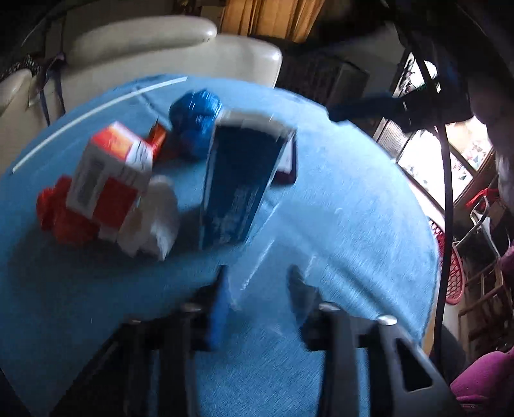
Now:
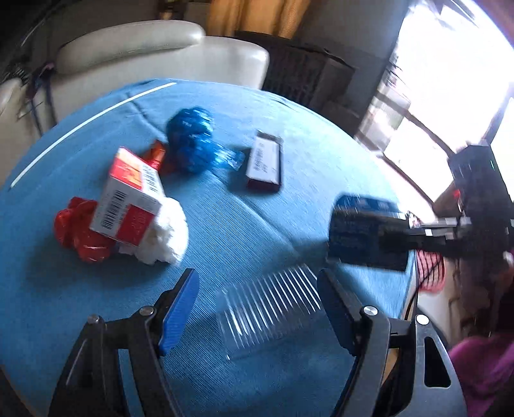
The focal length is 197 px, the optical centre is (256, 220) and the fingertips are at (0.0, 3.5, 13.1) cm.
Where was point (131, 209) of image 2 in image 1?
[109, 181]
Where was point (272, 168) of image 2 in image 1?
[286, 156]
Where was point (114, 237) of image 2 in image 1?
[91, 217]
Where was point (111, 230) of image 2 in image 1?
[87, 207]
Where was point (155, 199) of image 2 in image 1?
[137, 171]
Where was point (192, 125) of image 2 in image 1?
[196, 107]
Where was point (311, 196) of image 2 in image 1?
[327, 191]
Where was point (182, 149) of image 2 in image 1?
[185, 132]
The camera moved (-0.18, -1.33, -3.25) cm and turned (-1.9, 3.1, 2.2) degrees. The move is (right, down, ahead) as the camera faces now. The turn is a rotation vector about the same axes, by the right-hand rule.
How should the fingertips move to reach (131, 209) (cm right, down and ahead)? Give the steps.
Same point in image 1: (109, 181)
Lens distortion: too large to triangulate
Depth ≈ 11.3 cm
Right of the camera ≈ -8.4 cm
Down from the camera ≈ -0.7 cm
Offset = (right, down, depth) - fingertips = (-8.4, -0.7, 11.3) - (0.0, 3.5, 13.1) = (-8.4, -4.2, -1.8) cm
Is that point where the fingertips would close? no
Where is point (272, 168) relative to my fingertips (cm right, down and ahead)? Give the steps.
Same point in image 1: (286, 156)
Lens distortion: small
With the camera's turn undone = (286, 156) rotated by (1.9, -3.1, -2.2) degrees = (273, 148)
Disparity in y = 148 - 168 = -20 px
Pixels from centre = 148 - 220 = -72 px
Depth = (focal length * move down - pixels from centre * move ahead) / disparity = (197 * (-1.33) - (-72) * (-3.25)) / (-20) = (-262.01 - 234) / (-20) = -496.01 / (-20) = 24.8 cm
Right of the camera ≈ 2.0 cm
Down from the camera ≈ -6.7 cm
Offset = (right, down, depth) - fingertips = (2.0, -6.7, 24.8) - (0.0, 3.5, 13.1) = (2.0, -10.2, 11.7) cm
Is that point where the fingertips would close? no
